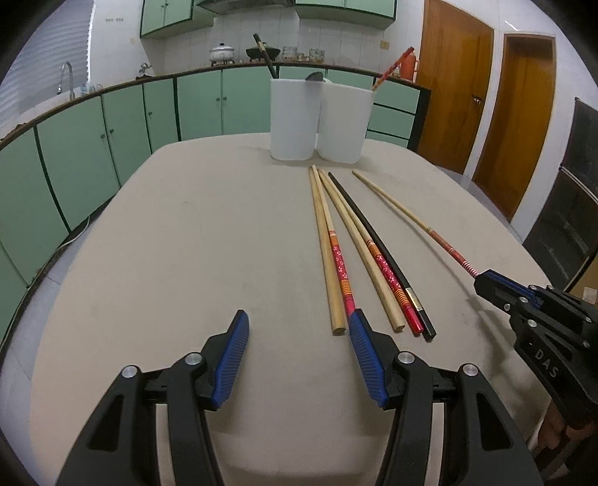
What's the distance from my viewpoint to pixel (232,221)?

about 20.0 cm

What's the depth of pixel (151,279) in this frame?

about 14.4 cm

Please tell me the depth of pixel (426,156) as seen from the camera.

about 208.4 cm

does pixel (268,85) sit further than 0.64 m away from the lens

yes

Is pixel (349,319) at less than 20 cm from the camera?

yes

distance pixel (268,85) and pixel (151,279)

about 183.4 cm

